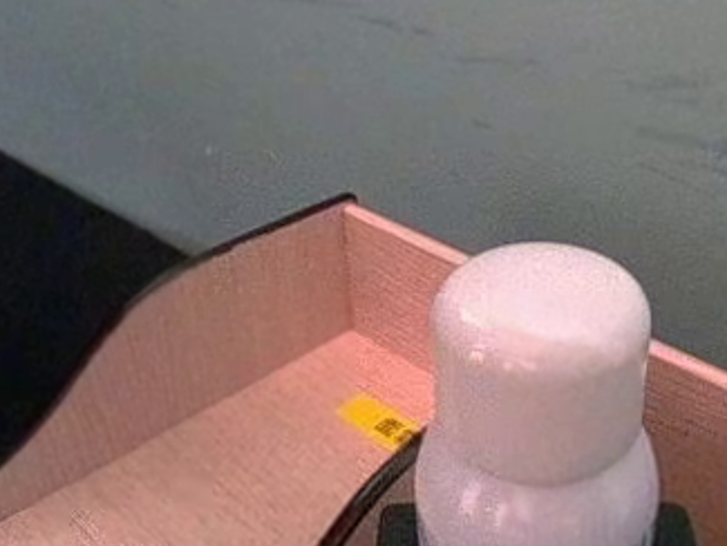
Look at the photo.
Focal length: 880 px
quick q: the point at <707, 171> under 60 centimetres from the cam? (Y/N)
Y
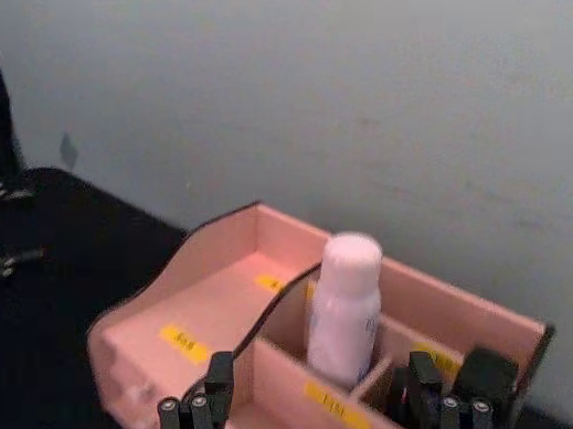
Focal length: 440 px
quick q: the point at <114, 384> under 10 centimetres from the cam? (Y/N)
N
